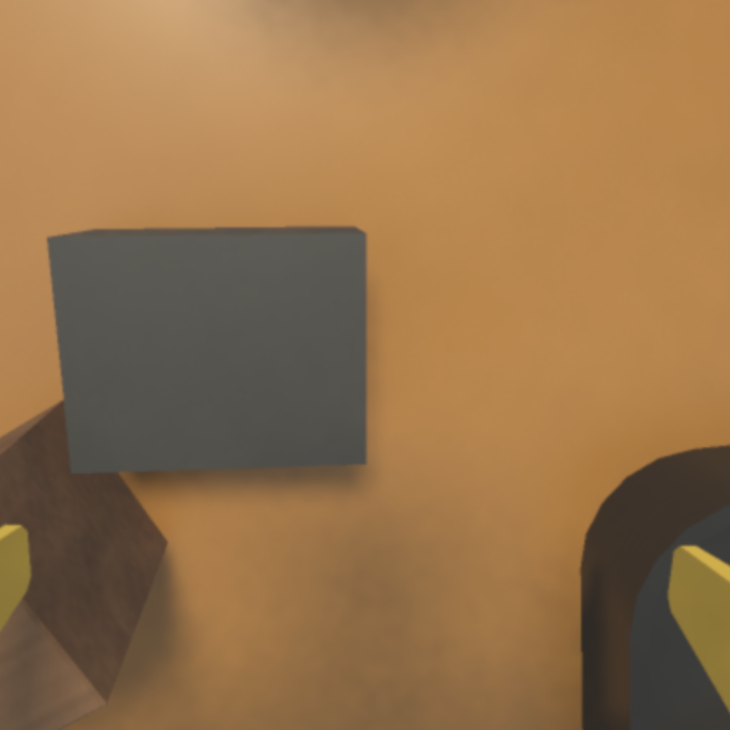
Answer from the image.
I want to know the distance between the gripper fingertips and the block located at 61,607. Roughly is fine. Approximately 6 centimeters
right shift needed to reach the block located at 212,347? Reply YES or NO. NO
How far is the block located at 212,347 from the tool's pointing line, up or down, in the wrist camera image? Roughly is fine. Up: 3 centimeters
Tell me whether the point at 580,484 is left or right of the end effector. Right
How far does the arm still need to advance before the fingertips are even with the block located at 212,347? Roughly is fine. Approximately 4 centimeters
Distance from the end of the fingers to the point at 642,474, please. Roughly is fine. Approximately 11 centimeters
